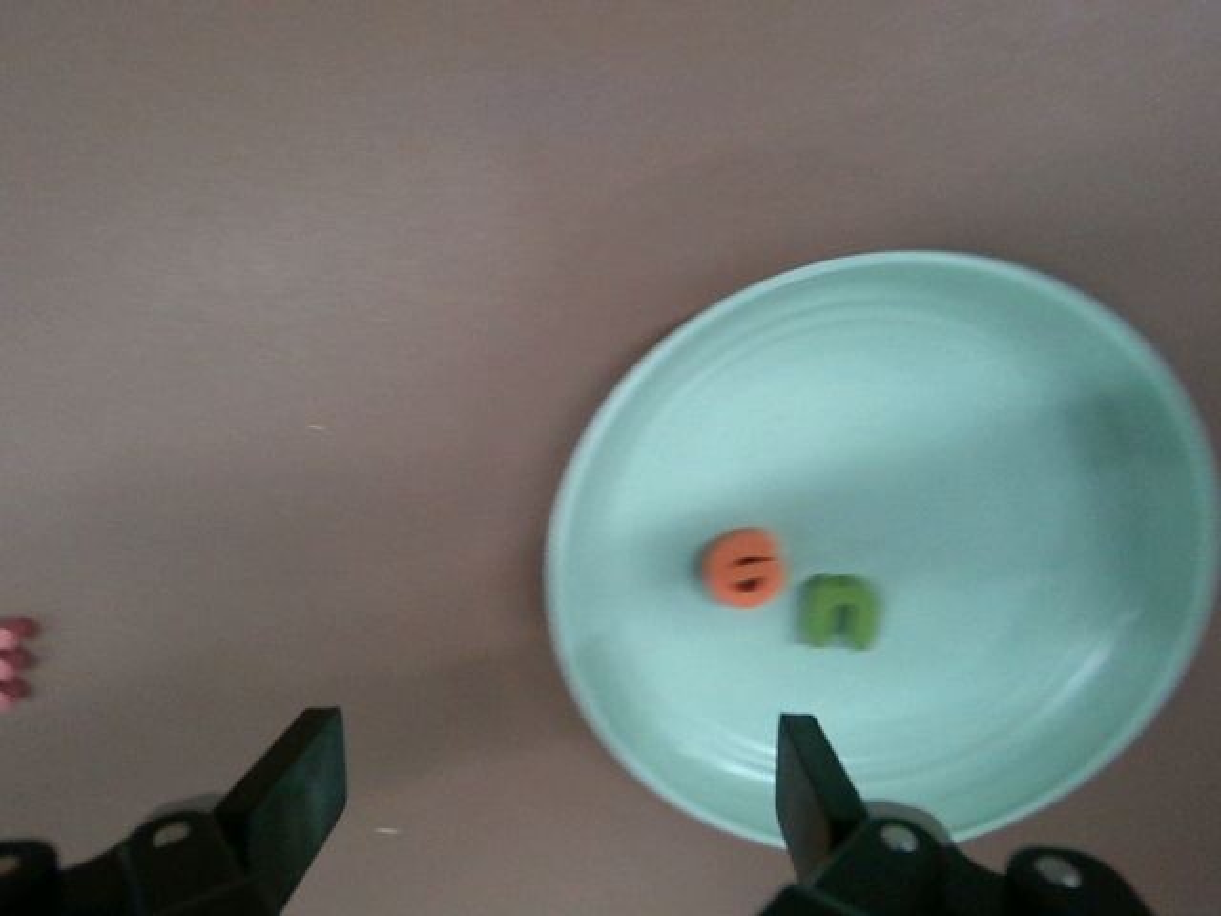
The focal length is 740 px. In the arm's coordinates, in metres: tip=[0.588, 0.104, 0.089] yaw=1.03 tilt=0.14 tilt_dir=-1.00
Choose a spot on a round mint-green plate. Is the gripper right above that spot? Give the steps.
Round mint-green plate: at (947, 430)
Going straight down, the gripper lands at: (593, 592)
Error right in the picture ~ 0.111 m
Error up in the picture ~ 0.049 m
Picture right, in the arm's axes = (cos(yaw), sin(yaw)) = (cos(1.03), sin(1.03)) = (0.515, 0.857)
Picture up, in the arm's axes = (-sin(yaw), cos(yaw)) = (-0.857, 0.515)
Move = error right * picture right + error up * picture up = 0.111 * (0.515, 0.857) + 0.049 * (-0.857, 0.515) = (0.015, 0.120) m
New position = tip + move = (0.588, 0.104) + (0.015, 0.120) = (0.603, 0.224) m
Distance to move = sqrt(0.015**2 + 0.120**2) = 0.121 m
Lined up (within 0.02 m)? 0.121 >= 0.02, so no
